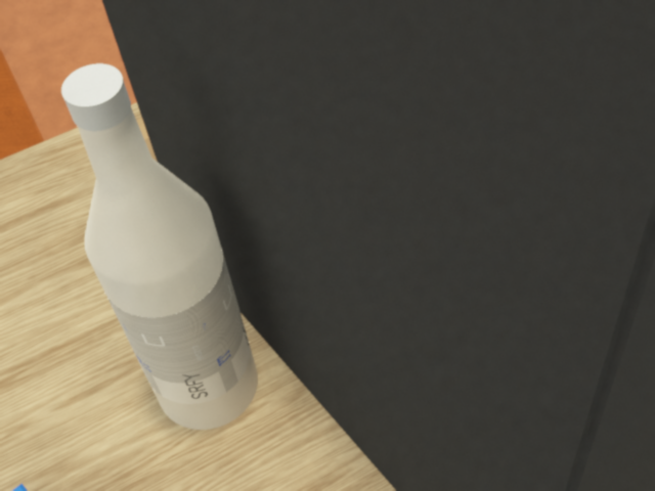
Input: Quick one: depth of the bottle at pixel (160, 263) (inches)? Reply in plain English.
Output: Roughly 20.2 inches from the viewpoint.
Input: Say how far the surface at (550, 52) is from the bottle at pixel (160, 263). Report lengths in inches. Reply in plain English.
Output: About 12.6 inches apart.
Input: closest to cam between the surface at (235, 394) and the surface at (142, 12)? Reply in plain English.
Output: It's the surface at (142, 12).
Input: Length of the straight line joining the surface at (274, 177) and the surface at (248, 366) (inches)? Reply in plain English.
Output: I get 8.5 inches.
Input: depth from camera for the surface at (142, 330)
Report lengths in inches. Reply in plain English.
Output: The camera is 22.1 inches from the surface at (142, 330).
